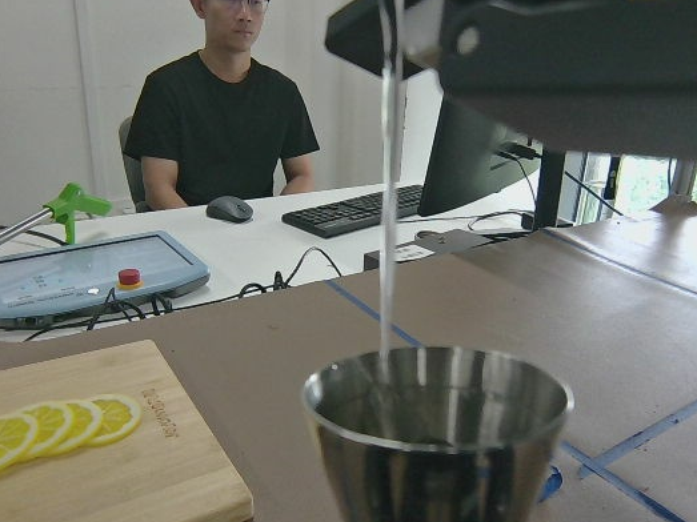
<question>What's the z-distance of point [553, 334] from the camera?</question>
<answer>65.9 cm</answer>
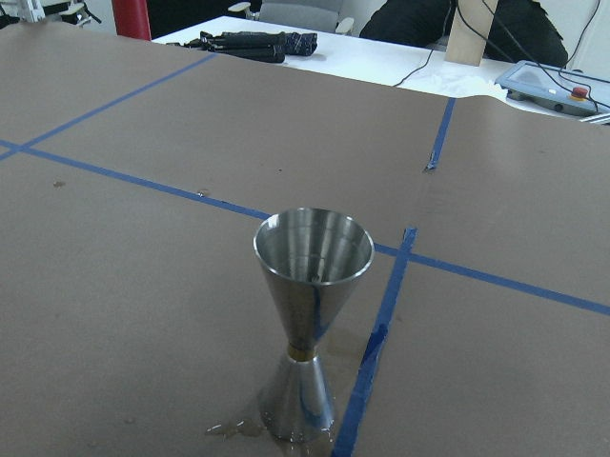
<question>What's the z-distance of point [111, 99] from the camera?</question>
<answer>58.1 cm</answer>
